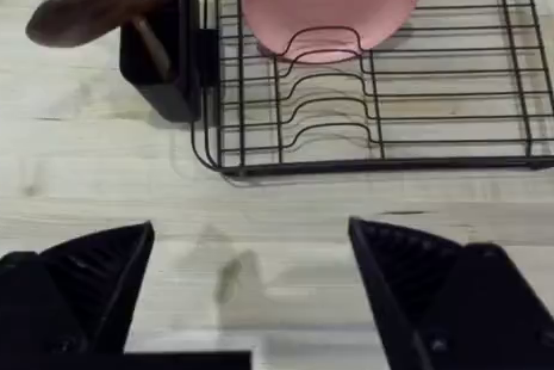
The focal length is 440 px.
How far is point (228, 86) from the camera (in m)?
0.502
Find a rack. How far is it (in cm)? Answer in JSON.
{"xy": [452, 99], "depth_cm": 49.4}
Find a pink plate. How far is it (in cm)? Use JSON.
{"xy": [302, 12], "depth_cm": 45.7}
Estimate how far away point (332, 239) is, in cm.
46.2
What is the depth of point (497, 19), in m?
0.516
